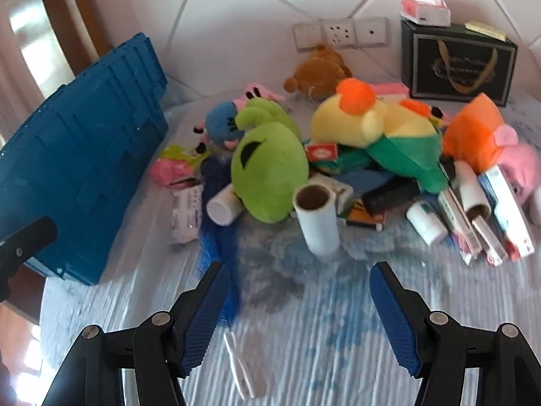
Ranking the objects by how close they appear to the image's bottom edge, closest first, does the cardboard core rank above the yellow-and-green parrot plush @ <382, 131>? -> Yes.
If this photo were mirrored horizontally, would the green frog plush @ <269, 166> appear to the left or right of the yellow-and-green parrot plush @ <382, 131>? -> Right.
Would pushing the green frog plush @ <269, 166> to the right, as seen from the camera, move it toward the yellow-and-green parrot plush @ <382, 131>? -> Yes.
